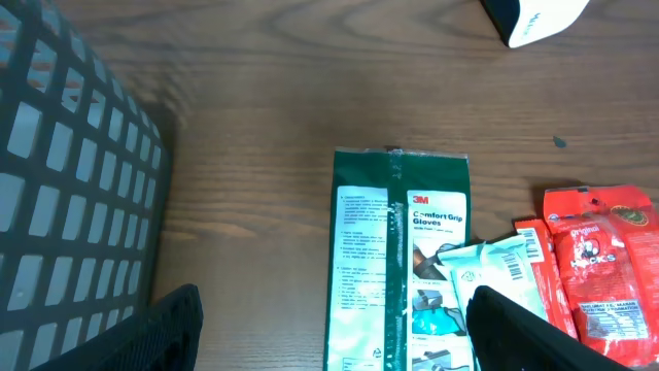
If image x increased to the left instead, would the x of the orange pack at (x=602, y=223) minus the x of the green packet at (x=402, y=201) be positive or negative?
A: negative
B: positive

A

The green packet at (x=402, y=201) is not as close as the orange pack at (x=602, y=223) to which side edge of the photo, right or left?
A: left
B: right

B

